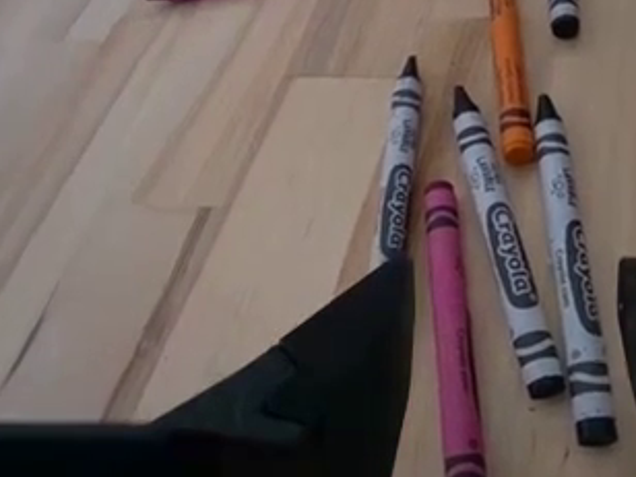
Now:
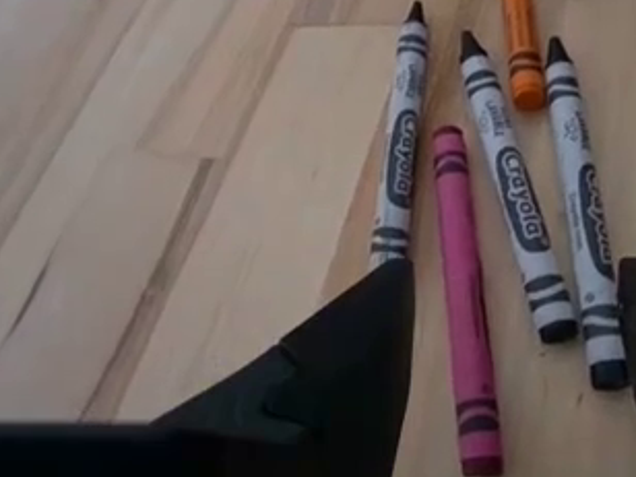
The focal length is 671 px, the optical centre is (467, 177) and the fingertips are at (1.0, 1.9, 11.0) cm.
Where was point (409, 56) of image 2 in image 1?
[404, 111]
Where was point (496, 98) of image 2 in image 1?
[487, 154]
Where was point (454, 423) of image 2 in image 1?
out of view
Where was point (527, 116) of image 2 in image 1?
[517, 171]
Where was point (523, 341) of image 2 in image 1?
[511, 397]
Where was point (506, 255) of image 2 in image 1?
[496, 310]
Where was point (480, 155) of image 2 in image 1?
[470, 211]
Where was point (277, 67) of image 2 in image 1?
[276, 117]
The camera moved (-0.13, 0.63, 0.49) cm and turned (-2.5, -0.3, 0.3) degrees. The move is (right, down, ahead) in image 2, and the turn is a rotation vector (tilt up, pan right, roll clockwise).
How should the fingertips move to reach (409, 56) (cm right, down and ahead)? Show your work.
Same point in image 1: (404, 111)
Lens distortion: small
Without the rotation = (404, 111) rotated by (2.5, 0.3, -0.3) degrees = (407, 82)
Disparity in y = 82 − 56 = 26 px
Pixels from centre = 82 − 177 = -95 px
Depth = (focal length × move down − pixels from centre × move ahead) / disparity = (671 × 0.63 − (-95) × 0.49) / 26 = (422.73 − (-46.55)) / 26 = 469.28 / 26 = 18.0 cm
Right of the camera = (x − centre x) × depth / focal length = (409 − 467) × 18.0 / 671 = -1.6 cm
Down from the camera = (y − centre y) × depth / focal length = (56 − 177) × 18.0 / 671 = -3.2 cm
From the fingertips = (right, down, depth) − fingertips = (-1.6, -3.2, 18.0) − (1.0, 1.9, 11.0) = (-2.6, -5.1, 7.0) cm
Between the fingers? no
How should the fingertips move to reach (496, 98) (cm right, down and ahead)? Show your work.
Same point in image 1: (487, 154)
Lens distortion: small
Without the rotation = (487, 154) rotated by (2.5, 0.3, -0.3) degrees = (490, 125)
Disparity in y = 125 − 98 = 27 px
Pixels from centre = 125 − 177 = -52 px
Depth = (focal length × move down − pixels from centre × move ahead) / disparity = (671 × 0.63 − (-52) × 0.49) / 27 = (422.73 − (-25.48)) / 27 = 448.21 / 27 = 16.6 cm
Right of the camera = (x − centre x) × depth / focal length = (496 − 467) × 16.6 / 671 = 0.7 cm
Down from the camera = (y − centre y) × depth / focal length = (98 − 177) × 16.6 / 671 = -2.0 cm
From the fingertips = (right, down, depth) − fingertips = (0.7, -2.0, 16.6) − (1.0, 1.9, 11.0) = (-0.3, -3.9, 5.6) cm
Between the fingers? no
